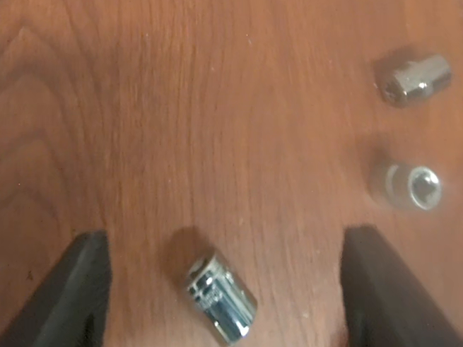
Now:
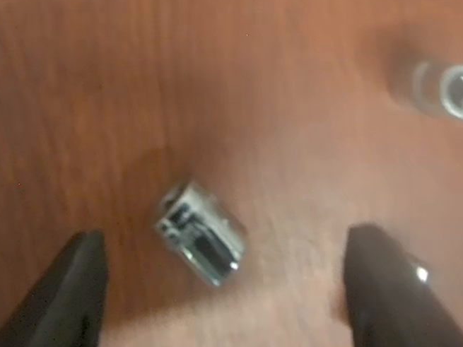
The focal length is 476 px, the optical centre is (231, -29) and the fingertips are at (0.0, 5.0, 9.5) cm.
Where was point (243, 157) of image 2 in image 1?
[252, 239]
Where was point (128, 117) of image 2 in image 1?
[163, 199]
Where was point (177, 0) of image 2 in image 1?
[205, 105]
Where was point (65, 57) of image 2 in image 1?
[118, 145]
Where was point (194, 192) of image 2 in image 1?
[218, 261]
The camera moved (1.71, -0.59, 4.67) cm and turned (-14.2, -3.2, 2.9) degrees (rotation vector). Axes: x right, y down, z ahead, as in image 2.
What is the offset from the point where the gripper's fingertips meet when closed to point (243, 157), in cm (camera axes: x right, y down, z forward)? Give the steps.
Match in image 1: (252, 239)
Lens distortion: small, but non-square pixels can throw off triangulation
Depth by eye ~ 13.6 cm
Right of the camera ~ 0.4 cm
Down from the camera ~ 5.0 cm
From the fingertips = (right, down, depth) - fingertips = (0.4, 5.0, 13.6) - (0.0, 5.0, 9.5) = (0.4, 0.0, 4.1) cm
Between the fingers? no
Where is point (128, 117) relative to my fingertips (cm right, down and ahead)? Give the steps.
Match in image 1: (163, 199)
Lens distortion: small
With the camera's turn undone = (163, 199) rotated by (14.2, 3.2, -2.9) degrees = (202, 68)
Shift in x = 202 - 128 = 74 px
Pixels from centre = 202 - 231 = -29 px
Depth = (focal length * move right - pixels from centre * move ahead) / shift = (476 * 1.71 - (-29) * 4.67) / 74 = (813.96 - (-135.43)) / 74 = 949.39 / 74 = 12.8 cm
Right of the camera ~ -2.8 cm
Down from the camera ~ 3.7 cm
From the fingertips = (right, down, depth) - fingertips = (-2.8, 3.7, 12.8) - (0.0, 5.0, 9.5) = (-2.8, -1.3, 3.3) cm
Between the fingers? no
